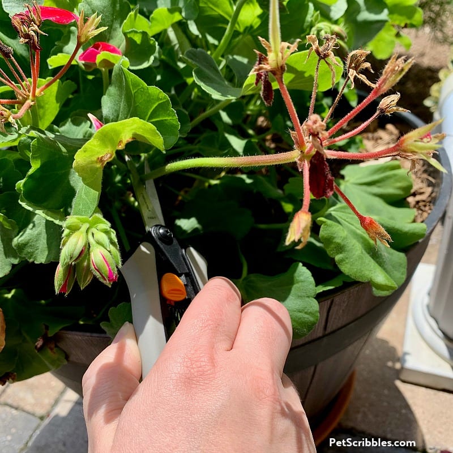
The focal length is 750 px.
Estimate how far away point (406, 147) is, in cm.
37.4
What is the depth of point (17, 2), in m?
0.47
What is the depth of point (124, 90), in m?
0.42
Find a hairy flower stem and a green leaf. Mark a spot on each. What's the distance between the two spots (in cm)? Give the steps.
Hairy flower stem: pixel (224, 163), depth ~ 40.9 cm
Green leaf: pixel (106, 153), depth ~ 40.9 cm
Gap in the image plane ~ 6.4 cm
Depth gap = 40.9 - 40.9 = 0.0 cm
Distance = sqrt(gap in the image plane**2 + depth gap**2) = sqrt(6.4**2 + 0.0**2) = 6.4 cm
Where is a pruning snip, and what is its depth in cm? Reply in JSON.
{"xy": [158, 276], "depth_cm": 44.2}
